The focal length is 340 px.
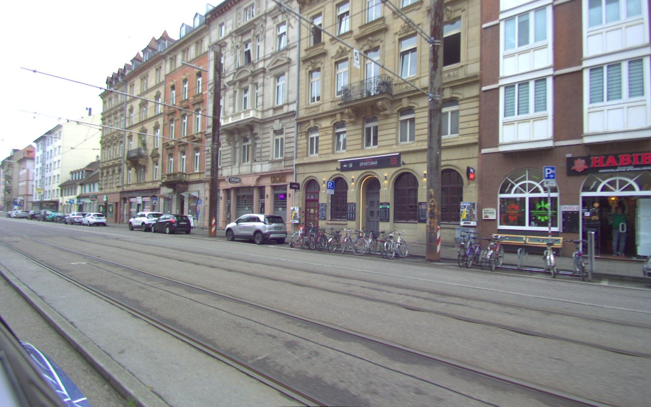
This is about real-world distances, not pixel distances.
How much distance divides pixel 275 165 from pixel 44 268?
1663 centimetres

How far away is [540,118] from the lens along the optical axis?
13.2 m

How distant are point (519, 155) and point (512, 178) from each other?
47.5 inches

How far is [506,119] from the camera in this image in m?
14.0

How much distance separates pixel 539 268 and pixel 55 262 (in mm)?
14245

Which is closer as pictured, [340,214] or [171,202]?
[340,214]

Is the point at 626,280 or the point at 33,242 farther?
the point at 33,242

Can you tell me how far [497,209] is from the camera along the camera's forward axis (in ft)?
47.3

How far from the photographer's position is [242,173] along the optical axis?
2669 centimetres

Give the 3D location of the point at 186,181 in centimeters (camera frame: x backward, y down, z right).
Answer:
(-3228, -193, -1281)

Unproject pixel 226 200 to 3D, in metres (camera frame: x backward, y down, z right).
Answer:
(-28.40, -0.15, -7.90)

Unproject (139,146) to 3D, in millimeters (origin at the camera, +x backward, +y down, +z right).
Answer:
(-38779, -6245, -20784)

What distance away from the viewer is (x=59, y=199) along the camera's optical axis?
6575 centimetres

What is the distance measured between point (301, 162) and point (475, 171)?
10.8 meters

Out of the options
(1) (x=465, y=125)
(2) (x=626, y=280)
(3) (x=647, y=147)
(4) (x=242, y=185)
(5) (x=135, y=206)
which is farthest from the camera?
(5) (x=135, y=206)

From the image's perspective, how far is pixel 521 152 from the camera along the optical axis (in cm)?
1391

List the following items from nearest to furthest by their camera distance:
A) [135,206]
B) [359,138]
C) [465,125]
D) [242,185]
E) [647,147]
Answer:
[647,147] → [465,125] → [359,138] → [242,185] → [135,206]

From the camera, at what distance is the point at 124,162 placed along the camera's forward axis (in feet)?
141

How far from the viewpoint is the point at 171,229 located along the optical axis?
24.3 m

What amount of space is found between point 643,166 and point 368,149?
11.2m

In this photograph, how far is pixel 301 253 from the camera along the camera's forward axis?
553 inches

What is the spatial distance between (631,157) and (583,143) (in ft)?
4.79

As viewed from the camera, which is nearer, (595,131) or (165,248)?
(595,131)
